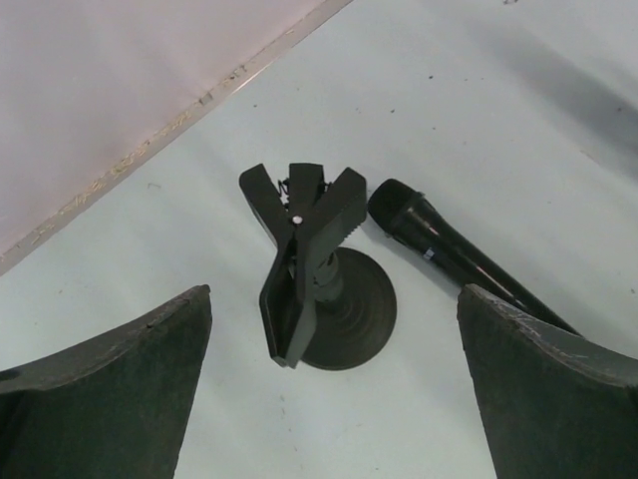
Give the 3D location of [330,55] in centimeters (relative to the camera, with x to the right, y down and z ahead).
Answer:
(1.3, -20.4, 47.5)

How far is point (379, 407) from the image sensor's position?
0.362m

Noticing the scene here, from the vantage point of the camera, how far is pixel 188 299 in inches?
5.03

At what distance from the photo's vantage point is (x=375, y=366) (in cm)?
37.3

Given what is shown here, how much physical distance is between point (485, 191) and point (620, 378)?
369 millimetres

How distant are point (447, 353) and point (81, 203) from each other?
1.296ft

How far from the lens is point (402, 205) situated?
1.200 ft

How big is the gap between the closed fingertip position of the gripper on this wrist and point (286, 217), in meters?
0.037

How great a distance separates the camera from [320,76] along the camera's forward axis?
0.468 m

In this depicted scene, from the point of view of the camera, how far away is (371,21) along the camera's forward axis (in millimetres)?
483

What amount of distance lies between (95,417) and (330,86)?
0.434 metres

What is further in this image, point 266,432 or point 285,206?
point 266,432

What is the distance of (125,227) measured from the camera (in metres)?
0.437

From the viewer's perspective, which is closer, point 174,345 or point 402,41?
point 174,345

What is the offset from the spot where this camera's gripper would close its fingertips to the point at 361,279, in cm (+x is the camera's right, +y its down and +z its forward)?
(3.2, 1.7, 23.1)

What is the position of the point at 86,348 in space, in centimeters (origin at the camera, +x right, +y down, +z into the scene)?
(-4.9, 2.3, 9.2)

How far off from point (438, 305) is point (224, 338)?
0.195 m

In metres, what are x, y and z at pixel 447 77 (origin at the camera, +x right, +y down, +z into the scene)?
(0.137, -0.173, 0.451)

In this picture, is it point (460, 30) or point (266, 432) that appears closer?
point (266, 432)

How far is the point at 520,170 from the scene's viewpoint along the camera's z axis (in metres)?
0.412

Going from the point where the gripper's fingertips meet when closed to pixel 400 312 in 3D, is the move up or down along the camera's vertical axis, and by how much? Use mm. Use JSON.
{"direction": "down", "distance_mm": 47}

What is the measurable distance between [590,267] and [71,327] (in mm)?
485

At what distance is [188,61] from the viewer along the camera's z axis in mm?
435

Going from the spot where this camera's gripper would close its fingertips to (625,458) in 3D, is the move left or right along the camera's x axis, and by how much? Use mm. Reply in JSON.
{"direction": "right", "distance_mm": 39}

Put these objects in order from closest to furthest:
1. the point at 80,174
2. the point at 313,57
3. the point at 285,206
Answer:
the point at 285,206 < the point at 80,174 < the point at 313,57

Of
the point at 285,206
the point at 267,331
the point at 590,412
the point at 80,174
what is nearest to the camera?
the point at 590,412

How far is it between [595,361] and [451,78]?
1.414ft
